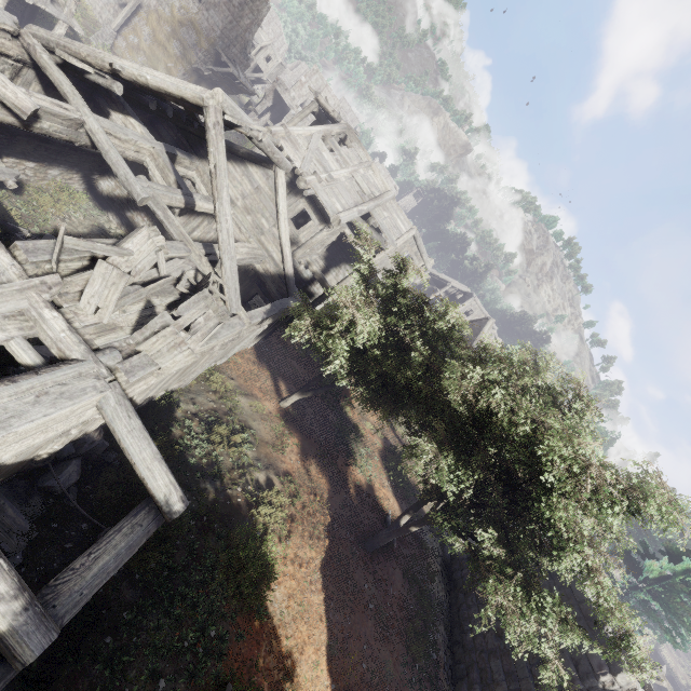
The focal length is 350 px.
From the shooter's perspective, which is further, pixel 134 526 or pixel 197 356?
pixel 197 356

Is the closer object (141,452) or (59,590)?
(59,590)

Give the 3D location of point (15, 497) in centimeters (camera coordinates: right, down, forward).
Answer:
(-601, 276, 630)

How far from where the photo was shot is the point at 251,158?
13.1 metres

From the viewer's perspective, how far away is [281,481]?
1070cm

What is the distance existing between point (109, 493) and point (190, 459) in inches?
85.8

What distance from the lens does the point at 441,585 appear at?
1379 cm

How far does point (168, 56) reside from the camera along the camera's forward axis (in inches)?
1016

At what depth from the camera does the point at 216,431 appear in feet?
34.0

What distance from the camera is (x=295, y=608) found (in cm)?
827

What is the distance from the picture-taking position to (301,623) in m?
8.15

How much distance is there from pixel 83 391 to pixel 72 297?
1915 mm

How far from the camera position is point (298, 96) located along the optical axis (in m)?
46.8

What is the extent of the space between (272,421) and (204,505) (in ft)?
14.6

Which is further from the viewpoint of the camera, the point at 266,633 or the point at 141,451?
the point at 266,633

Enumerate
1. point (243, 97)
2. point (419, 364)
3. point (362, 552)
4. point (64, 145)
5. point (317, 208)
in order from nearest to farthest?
point (419, 364) < point (362, 552) < point (64, 145) < point (317, 208) < point (243, 97)

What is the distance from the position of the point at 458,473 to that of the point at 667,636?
22.9 meters

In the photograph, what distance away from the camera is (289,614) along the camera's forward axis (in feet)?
26.5

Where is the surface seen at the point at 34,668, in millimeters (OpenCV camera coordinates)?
(-4518, 4691, 5012)

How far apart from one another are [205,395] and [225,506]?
13.2 ft

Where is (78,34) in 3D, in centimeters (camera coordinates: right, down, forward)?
(-1832, -2136, 2369)

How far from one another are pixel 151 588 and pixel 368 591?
20.9 feet

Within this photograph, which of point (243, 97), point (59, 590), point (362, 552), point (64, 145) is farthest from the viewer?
point (243, 97)
